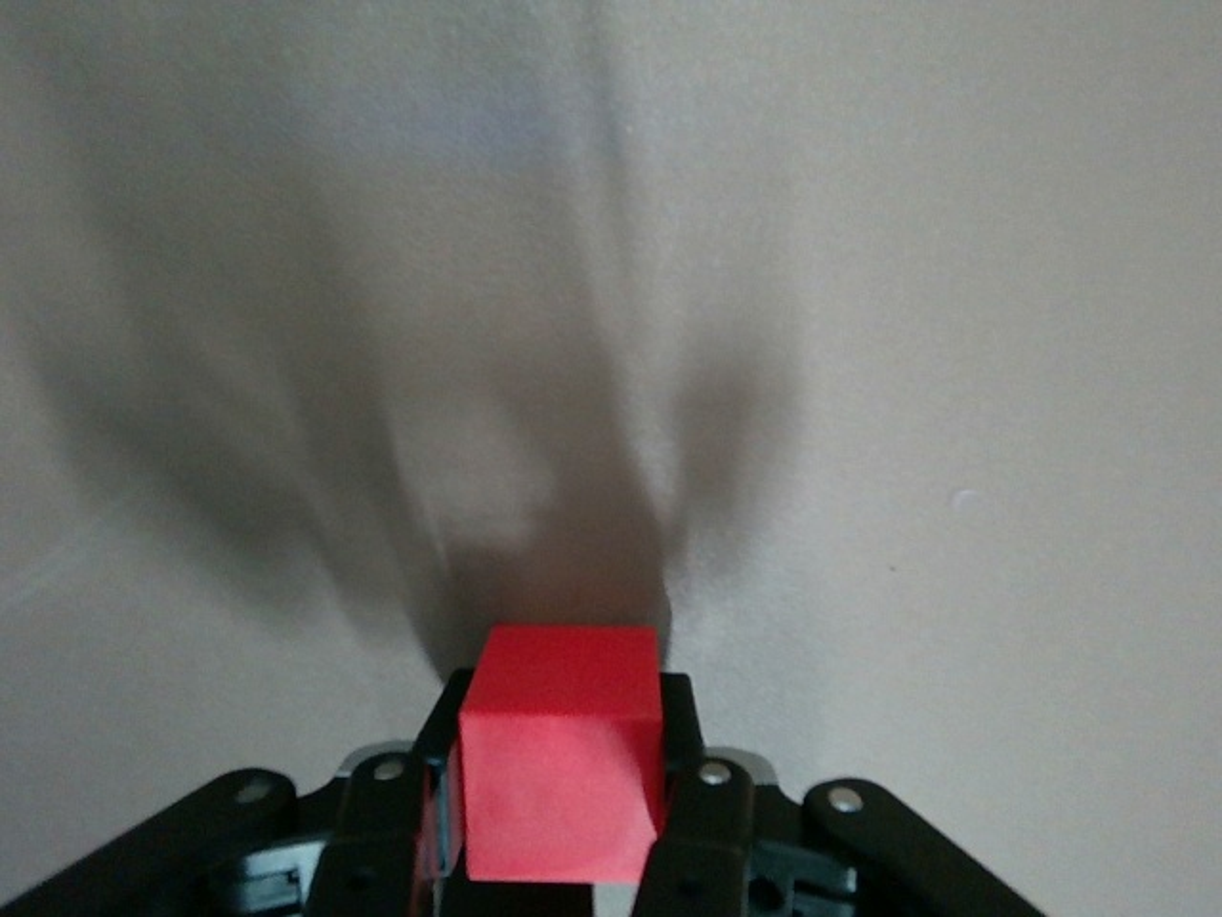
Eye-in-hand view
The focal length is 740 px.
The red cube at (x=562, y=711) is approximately 0.03 metres in width.
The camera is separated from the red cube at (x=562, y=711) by 0.13 metres.
